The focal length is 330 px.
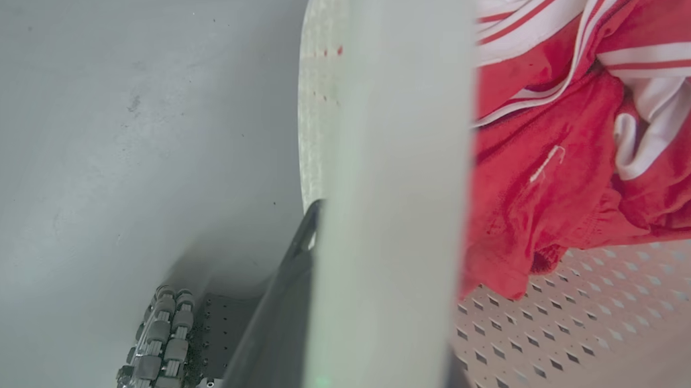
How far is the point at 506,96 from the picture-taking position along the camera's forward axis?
0.176 metres

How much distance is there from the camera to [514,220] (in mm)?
186

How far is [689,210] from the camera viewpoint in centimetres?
17.7

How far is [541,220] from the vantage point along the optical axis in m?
0.187

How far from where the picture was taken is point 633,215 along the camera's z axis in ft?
0.613
